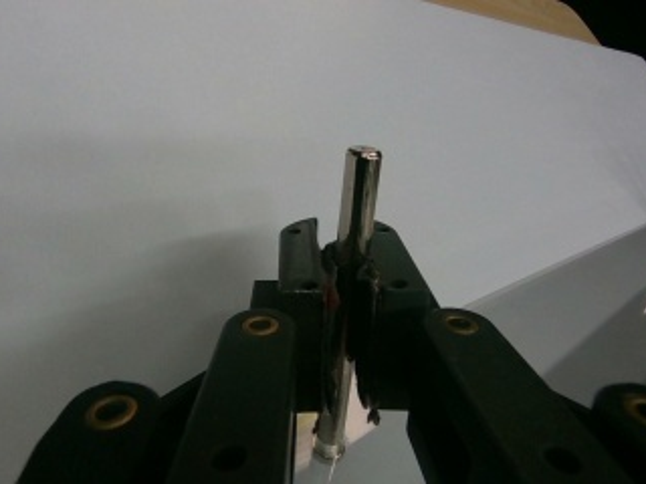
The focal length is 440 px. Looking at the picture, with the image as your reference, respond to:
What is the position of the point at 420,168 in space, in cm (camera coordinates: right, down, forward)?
(4.0, -3.1, 18.6)

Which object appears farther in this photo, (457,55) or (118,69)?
(457,55)

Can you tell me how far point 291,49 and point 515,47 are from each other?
20.6 cm

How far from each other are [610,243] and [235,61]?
219mm

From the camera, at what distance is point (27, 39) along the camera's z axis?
116mm

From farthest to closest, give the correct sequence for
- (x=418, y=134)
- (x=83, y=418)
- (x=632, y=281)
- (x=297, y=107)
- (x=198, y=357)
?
(x=632, y=281) → (x=418, y=134) → (x=297, y=107) → (x=198, y=357) → (x=83, y=418)

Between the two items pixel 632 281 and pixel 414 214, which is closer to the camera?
pixel 414 214

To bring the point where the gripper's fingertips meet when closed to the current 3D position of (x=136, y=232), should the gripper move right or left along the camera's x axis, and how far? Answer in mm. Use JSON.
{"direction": "left", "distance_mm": 50}

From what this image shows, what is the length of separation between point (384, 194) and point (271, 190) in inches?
1.90

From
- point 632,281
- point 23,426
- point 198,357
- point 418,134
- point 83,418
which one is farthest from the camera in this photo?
point 632,281

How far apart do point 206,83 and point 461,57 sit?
17.2cm

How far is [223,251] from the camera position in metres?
0.120

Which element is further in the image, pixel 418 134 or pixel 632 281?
pixel 632 281

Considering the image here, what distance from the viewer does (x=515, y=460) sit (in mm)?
49

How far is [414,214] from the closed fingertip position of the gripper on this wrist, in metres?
0.068

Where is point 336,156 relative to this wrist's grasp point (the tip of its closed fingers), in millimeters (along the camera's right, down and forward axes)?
(3, -34, 50)

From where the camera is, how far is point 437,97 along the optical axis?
221mm

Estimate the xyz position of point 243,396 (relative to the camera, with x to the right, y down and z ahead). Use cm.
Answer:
(-1.1, 2.1, 5.8)

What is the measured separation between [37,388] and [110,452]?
0.156 feet

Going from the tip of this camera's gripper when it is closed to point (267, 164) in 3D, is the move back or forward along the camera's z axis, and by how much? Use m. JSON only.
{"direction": "forward", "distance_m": 0.030}

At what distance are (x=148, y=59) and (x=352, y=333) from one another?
0.109m

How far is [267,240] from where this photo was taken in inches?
5.08

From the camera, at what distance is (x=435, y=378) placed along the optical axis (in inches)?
2.71

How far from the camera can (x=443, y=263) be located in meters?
0.166

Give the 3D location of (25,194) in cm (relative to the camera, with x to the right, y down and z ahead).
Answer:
(-7.0, -1.1, 9.8)

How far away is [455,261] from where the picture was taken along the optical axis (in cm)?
17.0

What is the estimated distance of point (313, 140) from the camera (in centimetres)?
15.9
